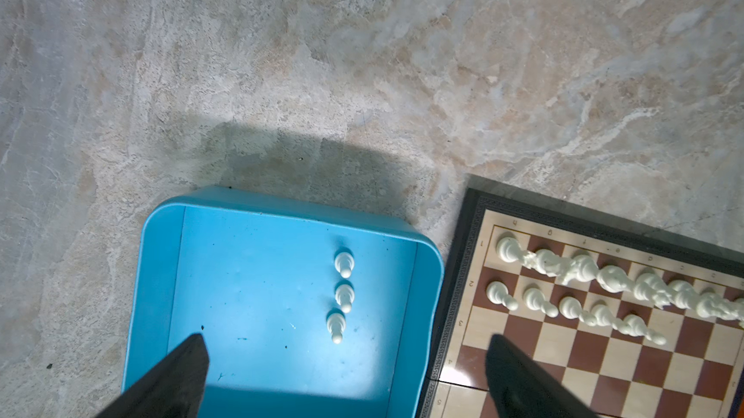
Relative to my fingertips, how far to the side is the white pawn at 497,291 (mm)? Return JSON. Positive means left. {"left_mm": -118}
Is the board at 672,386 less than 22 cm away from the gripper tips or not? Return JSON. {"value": false}
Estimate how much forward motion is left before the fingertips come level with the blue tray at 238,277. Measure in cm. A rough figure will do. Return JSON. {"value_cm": 11}
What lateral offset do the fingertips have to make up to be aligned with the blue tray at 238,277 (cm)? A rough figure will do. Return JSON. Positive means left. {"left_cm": 8}
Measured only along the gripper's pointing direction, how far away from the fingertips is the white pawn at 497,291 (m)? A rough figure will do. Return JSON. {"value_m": 0.10}
